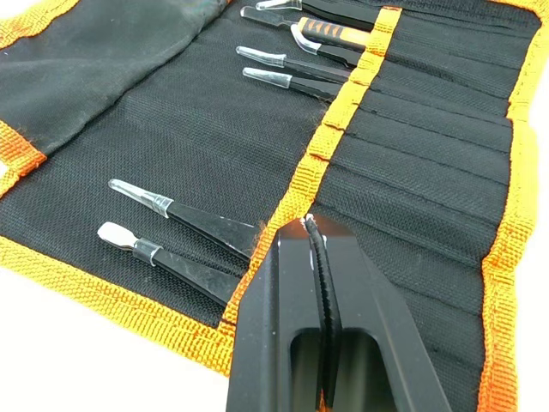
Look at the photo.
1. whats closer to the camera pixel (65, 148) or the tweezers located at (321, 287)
tweezers located at (321, 287)
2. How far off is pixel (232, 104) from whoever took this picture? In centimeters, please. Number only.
14.3
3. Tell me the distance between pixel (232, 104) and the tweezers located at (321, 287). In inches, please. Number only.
4.0
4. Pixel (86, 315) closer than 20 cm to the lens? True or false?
true
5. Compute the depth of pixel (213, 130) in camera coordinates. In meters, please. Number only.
0.134
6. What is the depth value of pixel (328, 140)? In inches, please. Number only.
5.1
